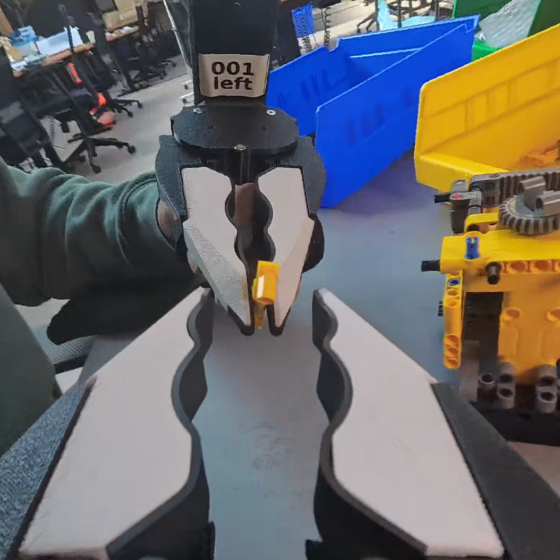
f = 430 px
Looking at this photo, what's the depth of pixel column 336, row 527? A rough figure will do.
Roughly 0.07 meters from the viewpoint.
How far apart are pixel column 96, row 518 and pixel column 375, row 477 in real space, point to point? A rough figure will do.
I'd say 0.05 meters.
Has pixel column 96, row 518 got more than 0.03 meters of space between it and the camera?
Yes
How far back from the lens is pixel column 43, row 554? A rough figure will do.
0.06 meters.
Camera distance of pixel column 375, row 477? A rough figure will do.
The depth is 0.07 meters.
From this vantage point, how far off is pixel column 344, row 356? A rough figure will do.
Estimated at 0.10 meters.
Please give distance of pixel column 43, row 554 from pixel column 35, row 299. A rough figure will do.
That's roughly 0.42 meters.
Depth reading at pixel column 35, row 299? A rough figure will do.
Estimated at 0.42 meters.
